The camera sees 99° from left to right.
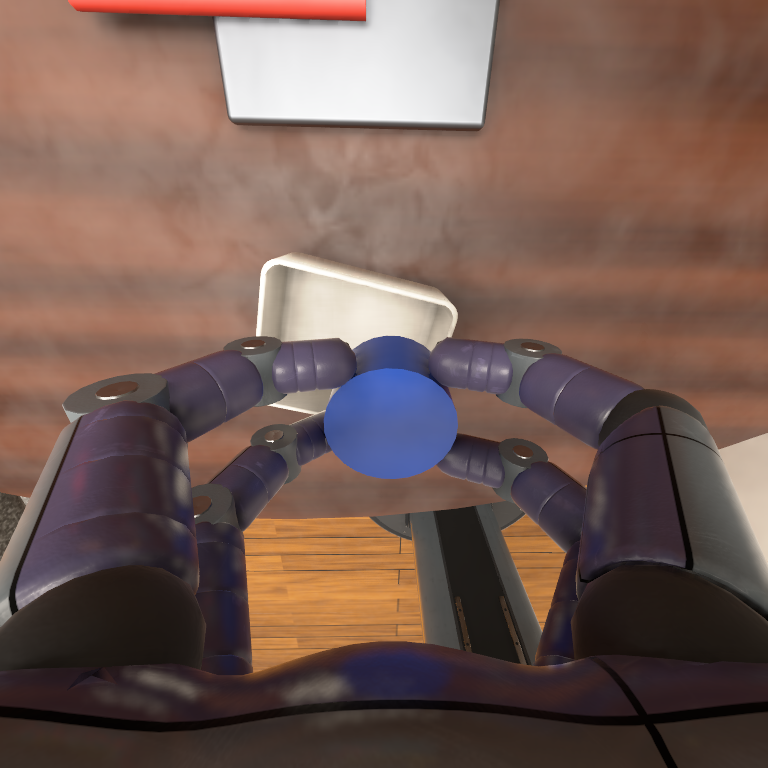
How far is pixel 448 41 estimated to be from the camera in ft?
0.528

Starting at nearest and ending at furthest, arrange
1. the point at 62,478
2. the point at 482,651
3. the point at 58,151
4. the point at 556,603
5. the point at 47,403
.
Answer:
the point at 62,478 → the point at 556,603 → the point at 58,151 → the point at 47,403 → the point at 482,651

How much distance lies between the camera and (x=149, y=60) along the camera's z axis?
0.169m

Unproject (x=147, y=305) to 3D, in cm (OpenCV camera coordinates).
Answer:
(-16.5, -5.5, 22.6)

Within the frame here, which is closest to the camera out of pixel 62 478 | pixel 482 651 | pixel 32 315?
pixel 62 478

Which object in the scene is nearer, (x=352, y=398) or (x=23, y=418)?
(x=352, y=398)

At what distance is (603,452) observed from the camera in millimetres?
71

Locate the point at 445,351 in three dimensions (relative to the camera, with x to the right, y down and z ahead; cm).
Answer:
(2.2, -1.2, 11.7)

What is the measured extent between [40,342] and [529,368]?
1.072 ft

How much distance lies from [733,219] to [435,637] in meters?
0.739

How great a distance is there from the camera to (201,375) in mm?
92

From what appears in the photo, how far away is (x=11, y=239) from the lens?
0.675 ft

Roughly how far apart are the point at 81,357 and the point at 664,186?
41.4cm

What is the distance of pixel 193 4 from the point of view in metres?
0.148

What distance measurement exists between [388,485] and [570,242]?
0.240m

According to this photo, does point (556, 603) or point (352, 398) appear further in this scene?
point (352, 398)

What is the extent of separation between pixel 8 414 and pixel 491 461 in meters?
0.373

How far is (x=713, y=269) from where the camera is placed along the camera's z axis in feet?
0.729

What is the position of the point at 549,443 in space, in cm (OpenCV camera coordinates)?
(14.6, 5.2, 28.5)

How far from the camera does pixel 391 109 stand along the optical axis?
0.172 metres

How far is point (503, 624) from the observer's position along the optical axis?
0.640 metres

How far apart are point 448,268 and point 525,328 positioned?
7.4 centimetres

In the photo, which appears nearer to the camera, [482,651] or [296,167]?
[296,167]
